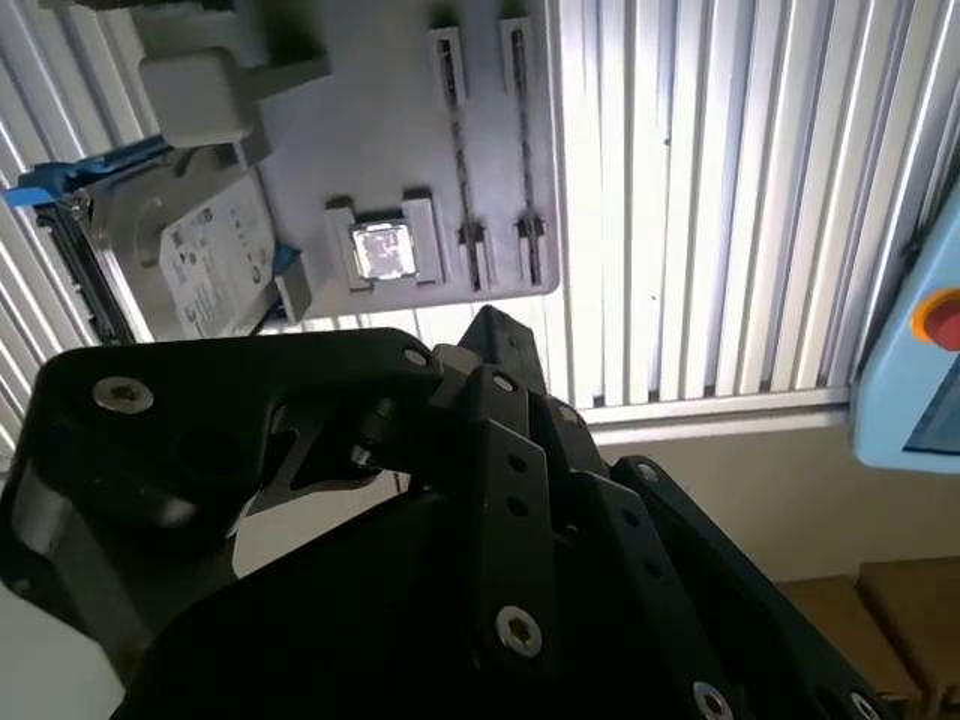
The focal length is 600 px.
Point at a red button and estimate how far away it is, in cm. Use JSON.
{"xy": [941, 323], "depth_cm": 34.5}
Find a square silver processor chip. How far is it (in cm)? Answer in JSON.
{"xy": [381, 243], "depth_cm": 35.4}
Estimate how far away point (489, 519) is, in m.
0.08
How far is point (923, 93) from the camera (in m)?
0.32
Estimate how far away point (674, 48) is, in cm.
31.5
